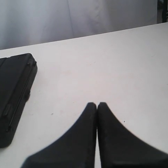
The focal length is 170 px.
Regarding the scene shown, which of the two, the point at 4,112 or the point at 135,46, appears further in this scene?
the point at 135,46

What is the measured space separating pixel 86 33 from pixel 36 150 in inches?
25.05

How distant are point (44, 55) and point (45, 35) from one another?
0.281 meters

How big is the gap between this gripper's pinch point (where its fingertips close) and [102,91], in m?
0.281

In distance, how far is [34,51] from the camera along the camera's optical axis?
64.3 centimetres

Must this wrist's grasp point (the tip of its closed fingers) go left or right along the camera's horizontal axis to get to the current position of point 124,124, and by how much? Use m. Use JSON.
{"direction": "right", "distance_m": 0.067}

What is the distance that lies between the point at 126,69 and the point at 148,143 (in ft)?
0.707

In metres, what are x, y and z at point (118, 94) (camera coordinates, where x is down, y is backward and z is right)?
(0.023, -0.383, 0.078)

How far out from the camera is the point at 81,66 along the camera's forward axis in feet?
1.660

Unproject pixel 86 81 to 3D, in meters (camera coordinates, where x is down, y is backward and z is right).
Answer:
(-0.008, -0.445, 0.005)

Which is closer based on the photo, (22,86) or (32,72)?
(22,86)

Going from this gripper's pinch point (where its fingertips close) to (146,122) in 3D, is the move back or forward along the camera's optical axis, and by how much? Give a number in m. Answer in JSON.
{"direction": "forward", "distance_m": 0.192}

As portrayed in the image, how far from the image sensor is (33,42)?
34.09 inches

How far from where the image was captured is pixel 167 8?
0.873 m

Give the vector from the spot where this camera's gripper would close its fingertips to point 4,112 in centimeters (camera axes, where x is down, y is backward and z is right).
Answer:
(2.2, -19.8, -14.9)

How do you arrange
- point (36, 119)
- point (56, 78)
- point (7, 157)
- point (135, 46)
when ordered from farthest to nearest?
point (135, 46)
point (56, 78)
point (36, 119)
point (7, 157)

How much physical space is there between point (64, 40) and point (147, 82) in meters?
0.391

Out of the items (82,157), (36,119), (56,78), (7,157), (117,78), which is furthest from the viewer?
(56,78)

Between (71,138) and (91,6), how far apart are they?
78.5 cm

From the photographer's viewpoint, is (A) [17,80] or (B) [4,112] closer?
(B) [4,112]

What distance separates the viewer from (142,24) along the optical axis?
83.2 cm

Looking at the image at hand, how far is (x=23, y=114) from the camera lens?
39.4 centimetres

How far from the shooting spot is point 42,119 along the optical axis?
37.1cm

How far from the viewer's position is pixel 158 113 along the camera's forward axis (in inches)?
12.69

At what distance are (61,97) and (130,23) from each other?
0.592m

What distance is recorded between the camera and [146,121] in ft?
1.031

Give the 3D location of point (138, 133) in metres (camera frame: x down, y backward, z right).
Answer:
(0.086, -0.299, 0.094)
